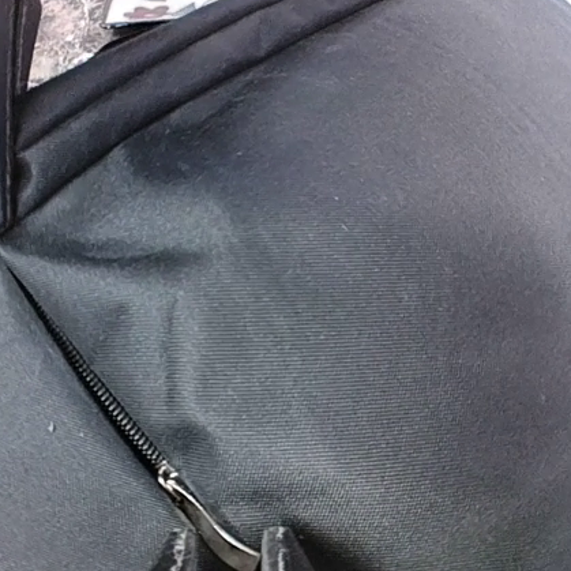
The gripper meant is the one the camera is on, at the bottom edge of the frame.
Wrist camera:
<question>Please state the horizontal and vertical adjustment that aligns the gripper's axis with the black zipper. Give it in mm.</question>
<answer>Right by 0 mm, then down by 3 mm.</answer>
